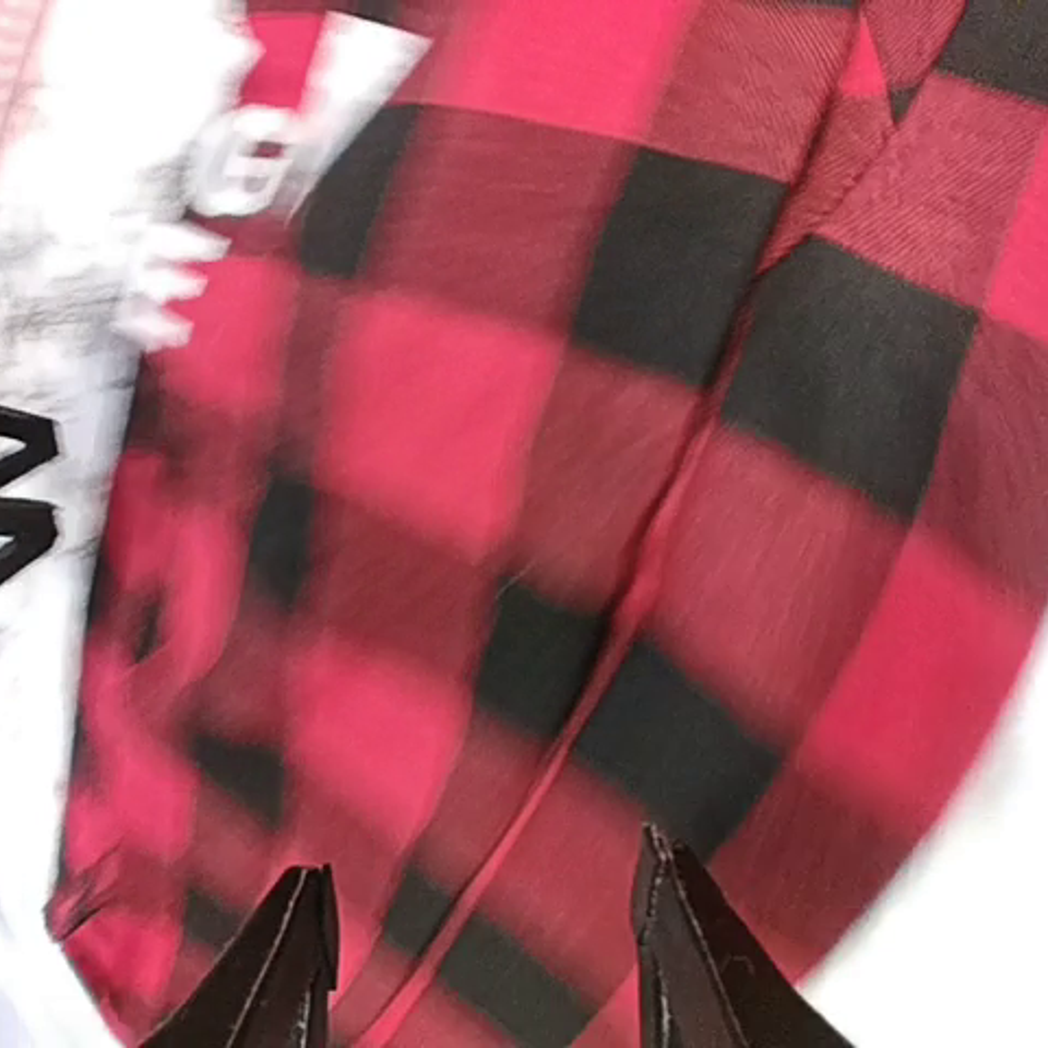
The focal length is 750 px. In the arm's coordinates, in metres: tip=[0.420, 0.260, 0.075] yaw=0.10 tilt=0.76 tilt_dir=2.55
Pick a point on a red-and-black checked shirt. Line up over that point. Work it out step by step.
Red-and-black checked shirt: pixel (594, 479)
Going straight down, the gripper lands at: (618, 793)
Error right in the image ≈ -0.001 m
Error up in the image ≈ 0.058 m
Image right, in the arm's axes = (cos(yaw), sin(yaw)) = (cos(0.10), sin(0.10)) = (0.995, 0.100)
Image up, in the arm's axes = (-sin(yaw), cos(yaw)) = (-0.100, 0.995)
Move = error right × image right + error up × image up = -0.001 × (0.995, 0.100) + 0.058 × (-0.100, 0.995) = (-0.007, 0.058) m
Goal = tip + move = (0.420, 0.260) + (-0.007, 0.058) = (0.413, 0.318) m
Distance to move = √((-0.007)² + 0.058²) = 0.058 m
Lined up before moving (within 0.02 m)? 0.058 ≥ 0.02, so no
